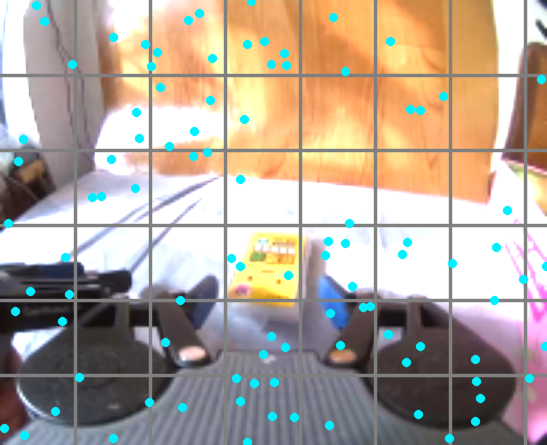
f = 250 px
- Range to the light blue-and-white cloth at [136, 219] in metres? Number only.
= 0.267
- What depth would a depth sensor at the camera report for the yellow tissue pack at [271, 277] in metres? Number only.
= 0.162
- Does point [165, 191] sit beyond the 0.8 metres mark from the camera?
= No
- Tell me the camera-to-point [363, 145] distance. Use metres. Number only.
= 0.336
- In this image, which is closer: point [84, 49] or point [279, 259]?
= point [279, 259]
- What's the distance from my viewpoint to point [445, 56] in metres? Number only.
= 0.224
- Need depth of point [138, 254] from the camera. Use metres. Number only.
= 0.214
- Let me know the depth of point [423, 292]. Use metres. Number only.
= 0.153
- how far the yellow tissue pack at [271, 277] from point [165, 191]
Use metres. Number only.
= 0.226
